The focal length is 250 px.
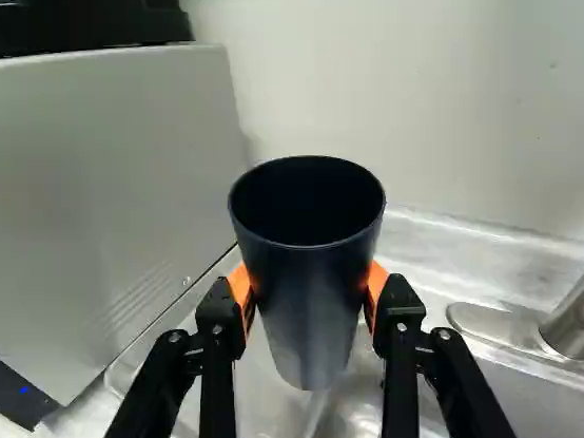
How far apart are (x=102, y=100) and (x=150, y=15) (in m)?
0.13

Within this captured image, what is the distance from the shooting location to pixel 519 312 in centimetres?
33.3

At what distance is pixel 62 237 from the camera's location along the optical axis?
22.8cm

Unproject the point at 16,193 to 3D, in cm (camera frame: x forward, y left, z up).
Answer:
(19.6, 20.6, 1.9)

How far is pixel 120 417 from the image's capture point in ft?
0.30

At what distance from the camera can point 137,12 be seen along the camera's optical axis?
266 millimetres

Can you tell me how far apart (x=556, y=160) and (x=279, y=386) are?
427 mm

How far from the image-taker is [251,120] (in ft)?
1.53

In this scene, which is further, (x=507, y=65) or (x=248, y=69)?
(x=248, y=69)

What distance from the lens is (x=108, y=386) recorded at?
0.28m

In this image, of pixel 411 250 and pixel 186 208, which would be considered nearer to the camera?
pixel 186 208

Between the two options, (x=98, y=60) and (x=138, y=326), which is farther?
(x=138, y=326)

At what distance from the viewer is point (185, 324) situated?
1.179 ft

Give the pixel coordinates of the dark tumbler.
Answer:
(308,347)

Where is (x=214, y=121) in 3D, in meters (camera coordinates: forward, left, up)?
(0.352, 0.105, 0.133)

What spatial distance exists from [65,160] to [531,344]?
531mm

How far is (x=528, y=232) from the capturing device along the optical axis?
0.34m

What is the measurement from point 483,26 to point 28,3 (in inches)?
16.53
